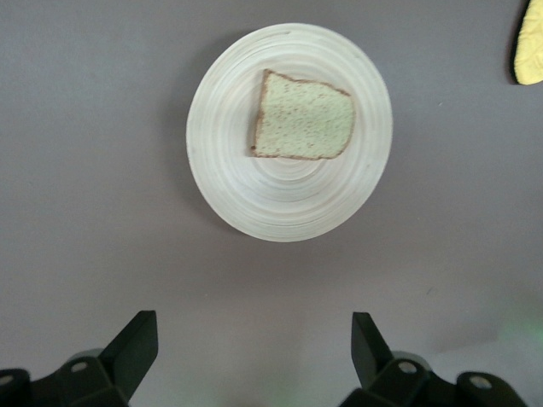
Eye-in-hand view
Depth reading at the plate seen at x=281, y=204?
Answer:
In camera coordinates, the plate seen at x=281, y=204 has a depth of 510 mm.
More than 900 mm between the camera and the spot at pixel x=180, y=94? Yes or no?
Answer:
No
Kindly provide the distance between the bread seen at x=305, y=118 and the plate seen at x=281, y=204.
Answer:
Taking depth into account, the bread seen at x=305, y=118 and the plate seen at x=281, y=204 are 133 mm apart.
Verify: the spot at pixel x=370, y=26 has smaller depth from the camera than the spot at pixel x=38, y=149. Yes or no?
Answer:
No
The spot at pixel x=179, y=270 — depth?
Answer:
The distance between the lens and the spot at pixel x=179, y=270 is 516 mm.
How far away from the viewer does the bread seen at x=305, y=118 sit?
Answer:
By my estimate, the bread seen at x=305, y=118 is 466 mm from the camera.
